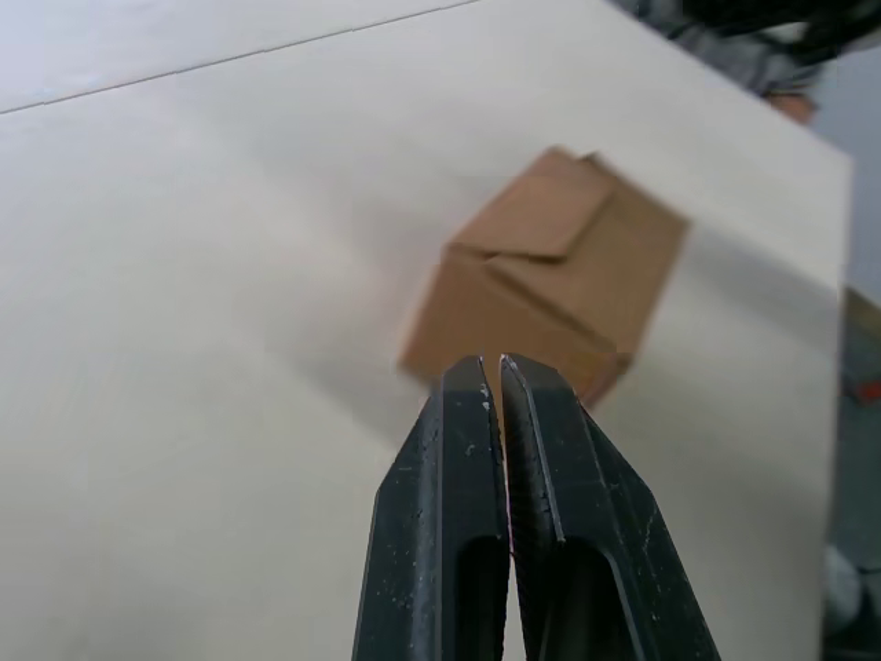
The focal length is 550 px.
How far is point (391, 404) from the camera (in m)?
0.19
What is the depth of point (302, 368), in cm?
18.5
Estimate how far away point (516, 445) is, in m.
0.07
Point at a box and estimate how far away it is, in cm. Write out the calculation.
Position in the image: (552, 278)
Opposite edges: (450, 242), (646, 326)
Size in the image = sqrt((646 - 450)**2 + (326 - 242)**2) = 213 px
Physical size ~ 6.6 cm
Depth = focal length * physical size / size in the image = 550 * 6.6 / 213 = 17.0 cm
